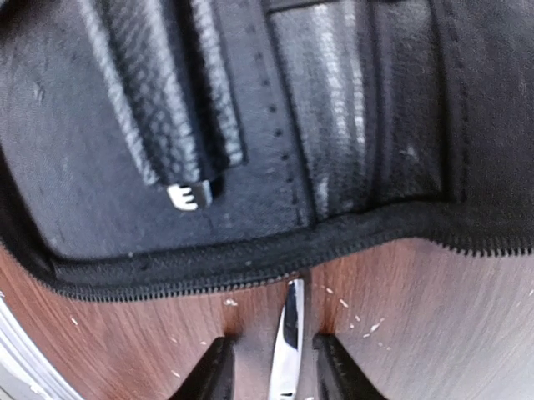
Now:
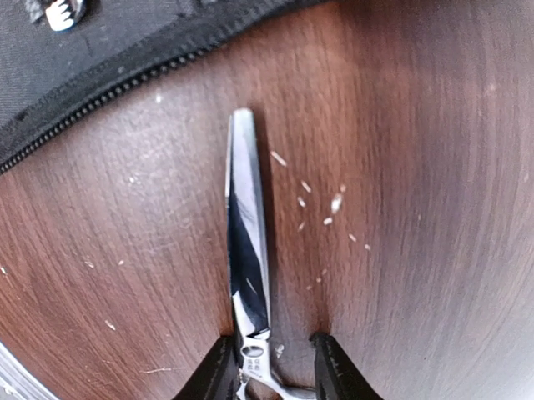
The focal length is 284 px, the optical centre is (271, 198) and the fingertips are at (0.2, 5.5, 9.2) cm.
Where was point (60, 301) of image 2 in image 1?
[131, 352]
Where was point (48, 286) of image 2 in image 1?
[123, 342]
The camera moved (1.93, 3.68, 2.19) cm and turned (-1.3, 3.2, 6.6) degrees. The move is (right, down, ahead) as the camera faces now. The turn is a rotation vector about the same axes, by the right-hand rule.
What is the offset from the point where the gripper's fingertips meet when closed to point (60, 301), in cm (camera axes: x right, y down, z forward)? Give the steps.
Match in image 1: (131, 352)
Lens distortion: too large to triangulate
Estimated depth ≈ 8.3 cm
Right of the camera ≈ -8.1 cm
Down from the camera ≈ 4.0 cm
From the fingertips = (right, down, depth) - fingertips = (-8.1, 4.0, 8.3) - (0.2, 5.5, 9.2) = (-8.3, -1.5, -0.9) cm
Between the fingers? no
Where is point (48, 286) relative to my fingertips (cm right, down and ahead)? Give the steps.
Match in image 1: (123, 342)
Lens distortion: too large to triangulate
Estimated depth ≈ 8.0 cm
Right of the camera ≈ -8.3 cm
Down from the camera ≈ 3.3 cm
From the fingertips = (right, down, depth) - fingertips = (-8.3, 3.3, 8.0) - (0.2, 5.5, 9.2) = (-8.5, -2.2, -1.2) cm
Between the fingers? no
